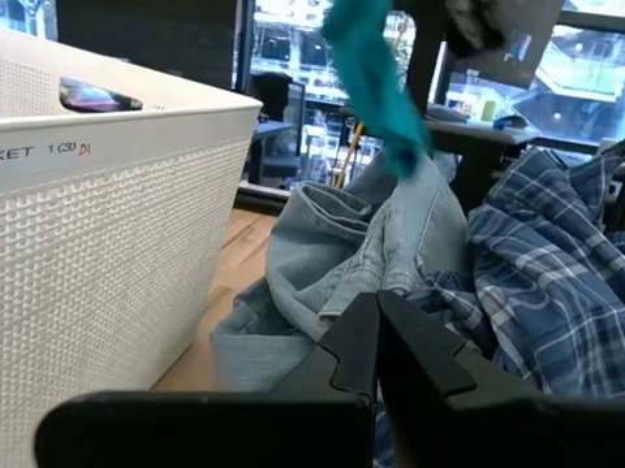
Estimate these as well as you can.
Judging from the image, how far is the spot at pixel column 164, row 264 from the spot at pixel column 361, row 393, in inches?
My estimate is 8.9 inches.
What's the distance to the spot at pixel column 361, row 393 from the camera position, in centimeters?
About 5.8 centimeters from the camera.
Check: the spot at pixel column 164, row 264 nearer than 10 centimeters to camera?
no
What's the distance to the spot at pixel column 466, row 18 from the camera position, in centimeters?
Close to 30.9 centimeters.
